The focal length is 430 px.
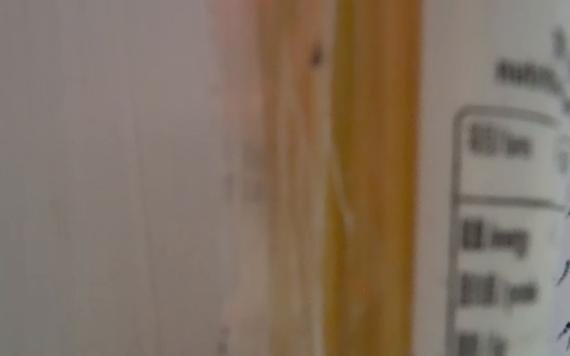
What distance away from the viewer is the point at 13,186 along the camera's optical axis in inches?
5.22

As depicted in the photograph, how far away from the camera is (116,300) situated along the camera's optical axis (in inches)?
5.12

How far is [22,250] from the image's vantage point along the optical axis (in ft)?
0.415

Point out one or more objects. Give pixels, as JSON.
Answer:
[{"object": "pasta pack", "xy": [376, 229]}]

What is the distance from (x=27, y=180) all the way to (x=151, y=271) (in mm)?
38

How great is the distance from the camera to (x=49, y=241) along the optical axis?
0.426 feet

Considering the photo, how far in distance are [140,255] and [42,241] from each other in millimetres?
23

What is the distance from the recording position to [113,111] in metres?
0.155

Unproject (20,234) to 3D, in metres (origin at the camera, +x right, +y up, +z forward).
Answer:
(-0.065, -0.015, 0.128)

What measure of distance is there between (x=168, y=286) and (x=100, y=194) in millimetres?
31

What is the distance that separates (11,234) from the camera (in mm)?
127

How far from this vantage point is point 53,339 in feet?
0.394

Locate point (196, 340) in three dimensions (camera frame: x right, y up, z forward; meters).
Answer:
(-0.025, -0.046, 0.134)

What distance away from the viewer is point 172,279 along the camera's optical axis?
0.139m
